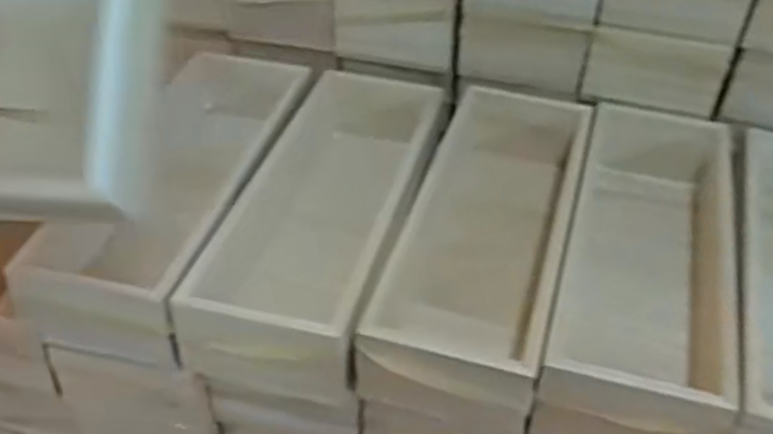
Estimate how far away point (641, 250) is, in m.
0.50
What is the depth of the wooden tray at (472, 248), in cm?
54.7
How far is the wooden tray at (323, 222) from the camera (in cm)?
55.9
